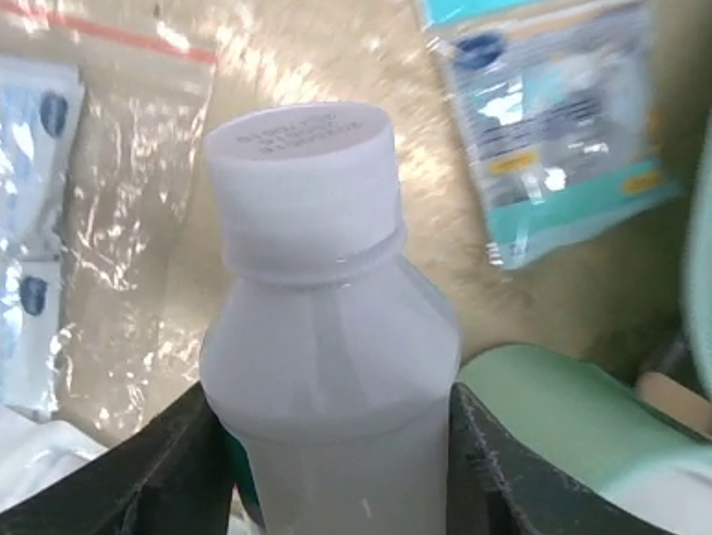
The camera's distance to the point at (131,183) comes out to 8.0 in.
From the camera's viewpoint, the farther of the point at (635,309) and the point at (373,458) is the point at (635,309).
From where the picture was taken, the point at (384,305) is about 4.4 in away.
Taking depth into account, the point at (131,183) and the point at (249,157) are 4.4 in apart.
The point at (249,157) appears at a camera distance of 4.0 in.
